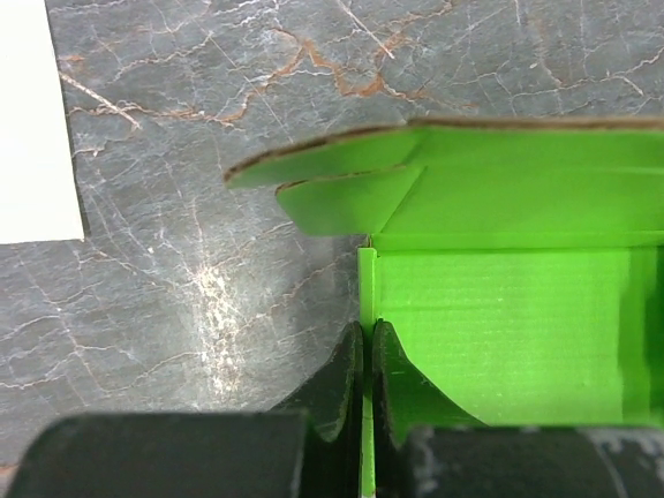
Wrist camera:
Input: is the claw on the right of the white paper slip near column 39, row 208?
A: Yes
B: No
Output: A
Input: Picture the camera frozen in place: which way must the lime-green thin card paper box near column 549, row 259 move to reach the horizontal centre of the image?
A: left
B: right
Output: A
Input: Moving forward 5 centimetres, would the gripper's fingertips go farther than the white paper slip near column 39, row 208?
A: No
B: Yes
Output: B
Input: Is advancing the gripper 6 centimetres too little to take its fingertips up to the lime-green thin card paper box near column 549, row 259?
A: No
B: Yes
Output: A
